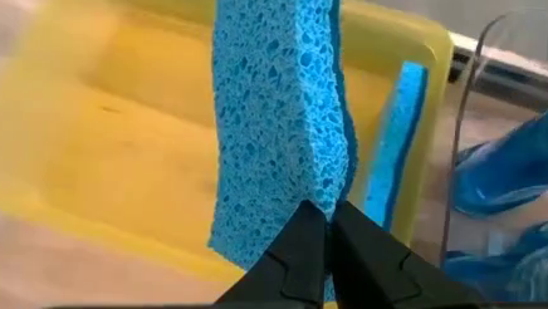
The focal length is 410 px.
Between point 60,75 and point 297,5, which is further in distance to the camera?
point 60,75

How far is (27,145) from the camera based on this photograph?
26.8 centimetres

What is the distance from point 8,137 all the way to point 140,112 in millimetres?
84

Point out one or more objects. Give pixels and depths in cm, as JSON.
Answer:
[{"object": "flat blue sponge", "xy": [284, 83], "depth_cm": 11.0}, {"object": "yellow bin", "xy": [108, 135], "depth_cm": 30.1}]

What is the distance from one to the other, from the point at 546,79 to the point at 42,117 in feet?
1.165

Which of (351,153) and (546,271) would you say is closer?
(351,153)

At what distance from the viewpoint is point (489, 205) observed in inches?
9.72

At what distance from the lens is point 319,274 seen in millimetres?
68

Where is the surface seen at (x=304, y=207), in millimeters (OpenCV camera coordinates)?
(8, 13, 99)

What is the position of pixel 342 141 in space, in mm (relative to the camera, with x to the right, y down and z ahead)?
(18, -3, 105)

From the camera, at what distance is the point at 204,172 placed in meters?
0.292

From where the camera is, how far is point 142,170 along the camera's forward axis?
0.294m

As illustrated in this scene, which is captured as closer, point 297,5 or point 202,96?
point 297,5

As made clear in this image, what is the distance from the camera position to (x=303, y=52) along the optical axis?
106 millimetres

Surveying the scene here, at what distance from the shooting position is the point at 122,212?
11.25 inches

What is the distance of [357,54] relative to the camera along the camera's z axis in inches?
11.60

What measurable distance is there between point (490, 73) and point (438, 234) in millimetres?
130

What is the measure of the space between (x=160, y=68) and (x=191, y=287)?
161 mm
